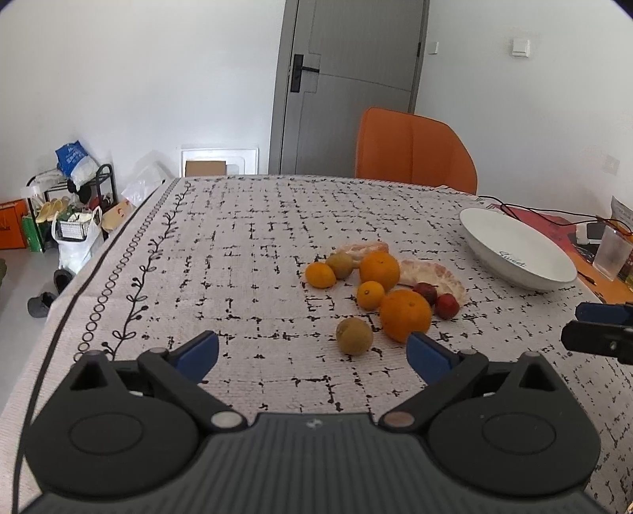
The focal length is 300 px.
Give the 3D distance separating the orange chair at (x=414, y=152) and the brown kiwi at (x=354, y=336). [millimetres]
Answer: 828 millimetres
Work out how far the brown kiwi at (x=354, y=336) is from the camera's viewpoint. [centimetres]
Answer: 20.0 centimetres
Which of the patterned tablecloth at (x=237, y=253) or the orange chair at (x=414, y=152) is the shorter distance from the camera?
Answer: the patterned tablecloth
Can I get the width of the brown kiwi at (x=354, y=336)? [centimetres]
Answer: 2.7 centimetres
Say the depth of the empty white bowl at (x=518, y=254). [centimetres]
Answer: 37.9 centimetres
